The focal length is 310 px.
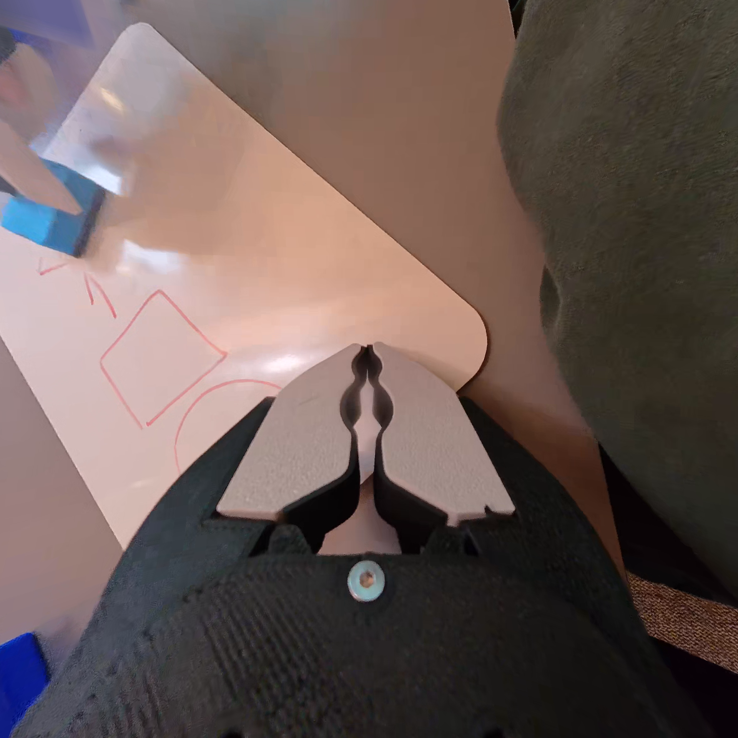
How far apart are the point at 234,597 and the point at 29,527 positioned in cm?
26.9

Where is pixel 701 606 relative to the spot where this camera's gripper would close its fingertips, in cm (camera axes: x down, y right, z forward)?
(45.7, 62.8, 44.0)

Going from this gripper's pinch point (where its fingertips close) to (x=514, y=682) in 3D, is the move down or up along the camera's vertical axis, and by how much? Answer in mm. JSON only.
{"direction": "down", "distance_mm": 49}

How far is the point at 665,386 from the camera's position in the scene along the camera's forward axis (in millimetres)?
82

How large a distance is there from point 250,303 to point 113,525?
15.9 cm

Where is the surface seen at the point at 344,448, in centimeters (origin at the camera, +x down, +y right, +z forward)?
(2.0, -0.6, 7.8)

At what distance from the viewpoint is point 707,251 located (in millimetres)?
74

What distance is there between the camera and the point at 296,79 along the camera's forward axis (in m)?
0.170

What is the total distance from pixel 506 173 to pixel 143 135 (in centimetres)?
22.4

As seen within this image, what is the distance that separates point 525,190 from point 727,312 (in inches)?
3.10

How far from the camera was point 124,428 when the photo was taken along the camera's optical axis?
0.188 metres

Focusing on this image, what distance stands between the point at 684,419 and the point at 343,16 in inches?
9.32

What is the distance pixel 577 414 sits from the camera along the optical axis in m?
0.124

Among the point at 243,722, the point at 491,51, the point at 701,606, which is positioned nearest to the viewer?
the point at 243,722

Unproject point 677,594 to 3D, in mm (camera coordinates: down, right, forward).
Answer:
(433, 591, 594)

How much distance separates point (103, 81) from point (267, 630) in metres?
0.334

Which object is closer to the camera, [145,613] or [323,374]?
[145,613]

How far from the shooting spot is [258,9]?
0.180m

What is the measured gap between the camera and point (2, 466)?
21.8cm

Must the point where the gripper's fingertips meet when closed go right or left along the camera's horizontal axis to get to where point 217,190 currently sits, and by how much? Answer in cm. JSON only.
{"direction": "left", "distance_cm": 8.8}

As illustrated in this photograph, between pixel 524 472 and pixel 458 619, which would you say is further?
pixel 524 472

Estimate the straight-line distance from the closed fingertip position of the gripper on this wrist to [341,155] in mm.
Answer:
103

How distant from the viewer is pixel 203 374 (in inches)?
6.88

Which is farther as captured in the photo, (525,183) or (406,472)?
(525,183)

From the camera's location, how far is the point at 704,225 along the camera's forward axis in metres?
0.074

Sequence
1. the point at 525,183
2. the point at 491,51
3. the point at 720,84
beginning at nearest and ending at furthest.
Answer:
the point at 720,84 → the point at 525,183 → the point at 491,51

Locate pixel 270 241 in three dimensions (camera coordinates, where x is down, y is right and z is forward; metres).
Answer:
(-0.069, -0.054, 0.168)
